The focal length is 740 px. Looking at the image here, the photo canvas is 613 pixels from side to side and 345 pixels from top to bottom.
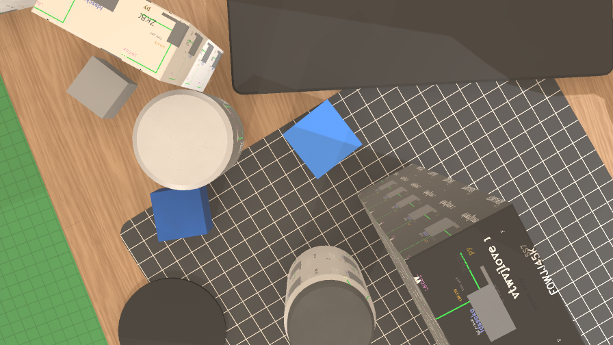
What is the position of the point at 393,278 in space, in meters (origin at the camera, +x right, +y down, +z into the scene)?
(0.078, 0.095, 0.655)

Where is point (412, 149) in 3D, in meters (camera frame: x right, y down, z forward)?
(0.093, -0.020, 0.647)

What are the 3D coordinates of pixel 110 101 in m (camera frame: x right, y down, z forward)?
(-0.161, -0.058, 0.607)

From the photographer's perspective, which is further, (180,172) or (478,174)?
(478,174)

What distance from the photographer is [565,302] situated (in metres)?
0.66

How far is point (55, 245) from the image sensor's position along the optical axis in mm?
1594

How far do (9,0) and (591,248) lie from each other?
53.8 cm

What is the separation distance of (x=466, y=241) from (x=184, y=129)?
0.858 feet

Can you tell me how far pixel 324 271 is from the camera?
538 mm

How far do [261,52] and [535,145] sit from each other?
0.25 m

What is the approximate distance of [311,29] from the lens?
0.63 metres

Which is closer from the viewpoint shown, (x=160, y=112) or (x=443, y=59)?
(x=160, y=112)

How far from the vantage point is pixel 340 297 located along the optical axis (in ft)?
1.67

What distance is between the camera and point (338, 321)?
510mm

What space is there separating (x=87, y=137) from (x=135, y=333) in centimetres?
17.8

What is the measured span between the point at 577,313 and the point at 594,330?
0.073 ft

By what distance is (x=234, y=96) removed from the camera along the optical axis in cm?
64.3

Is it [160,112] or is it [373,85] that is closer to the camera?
[160,112]

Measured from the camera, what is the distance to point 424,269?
1.120 feet

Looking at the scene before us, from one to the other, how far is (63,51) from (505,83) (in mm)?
386

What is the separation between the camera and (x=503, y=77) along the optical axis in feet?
2.07
